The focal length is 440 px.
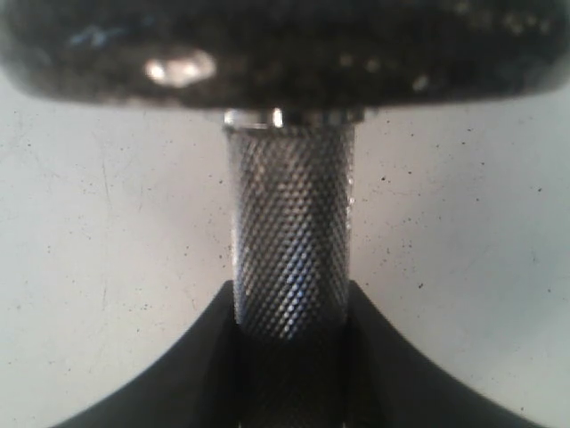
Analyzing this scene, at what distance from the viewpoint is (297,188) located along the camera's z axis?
79 mm

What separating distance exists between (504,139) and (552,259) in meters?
0.05

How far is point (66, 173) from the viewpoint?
166 millimetres

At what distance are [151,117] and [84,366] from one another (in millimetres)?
97

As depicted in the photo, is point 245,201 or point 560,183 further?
point 560,183

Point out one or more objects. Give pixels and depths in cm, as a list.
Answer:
- knurled rod (289,232): 8.2 cm

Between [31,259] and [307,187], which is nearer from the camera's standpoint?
[307,187]

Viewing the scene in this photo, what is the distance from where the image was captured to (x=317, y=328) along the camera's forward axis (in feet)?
0.28

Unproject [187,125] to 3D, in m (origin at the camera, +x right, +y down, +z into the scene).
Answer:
(-0.037, -0.026, 0.168)

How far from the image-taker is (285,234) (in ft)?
0.27

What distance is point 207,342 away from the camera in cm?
8.4

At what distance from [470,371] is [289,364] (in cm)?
11.1

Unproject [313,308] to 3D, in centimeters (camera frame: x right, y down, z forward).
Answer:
(0.6, 2.2, 8.6)

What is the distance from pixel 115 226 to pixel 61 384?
6.1 cm

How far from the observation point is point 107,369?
165 mm

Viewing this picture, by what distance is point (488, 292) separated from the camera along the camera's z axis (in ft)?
0.55

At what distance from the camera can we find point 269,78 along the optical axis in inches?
2.38
